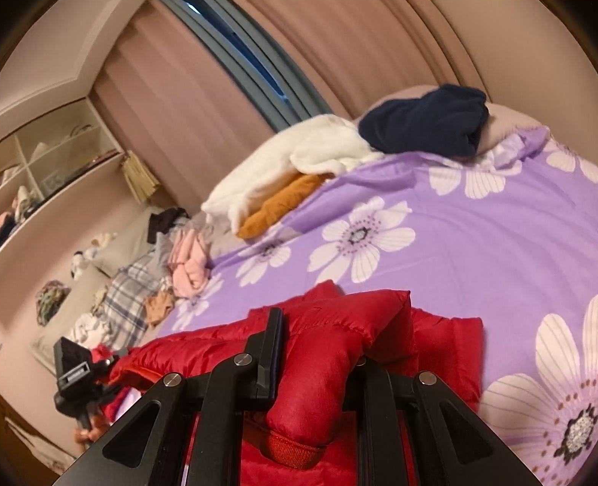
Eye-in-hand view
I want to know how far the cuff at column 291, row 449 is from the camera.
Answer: 5.0 centimeters from the camera.
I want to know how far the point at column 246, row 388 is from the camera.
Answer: 6.7 centimeters from the camera.
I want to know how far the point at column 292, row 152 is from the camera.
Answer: 62.5 centimeters from the camera.
